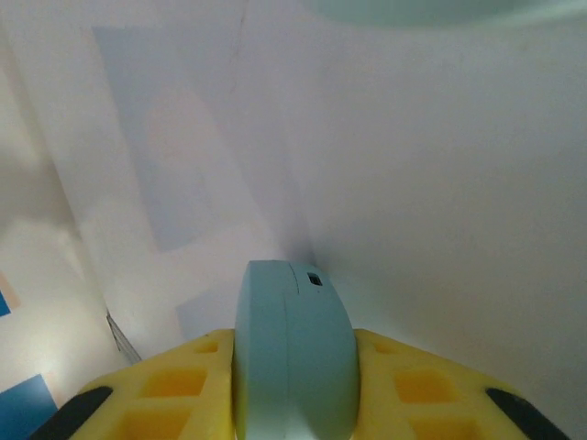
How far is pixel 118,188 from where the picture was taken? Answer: The camera is 28.2 centimetres from pixel 118,188.
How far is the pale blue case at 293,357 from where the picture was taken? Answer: The camera is 7.4 centimetres from the pale blue case at 293,357.
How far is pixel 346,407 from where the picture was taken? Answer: The camera is 7.3 centimetres from pixel 346,407.
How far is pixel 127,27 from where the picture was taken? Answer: The camera is 16.9 centimetres from pixel 127,27.
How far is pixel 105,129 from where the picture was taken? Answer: The camera is 25.7 centimetres from pixel 105,129.
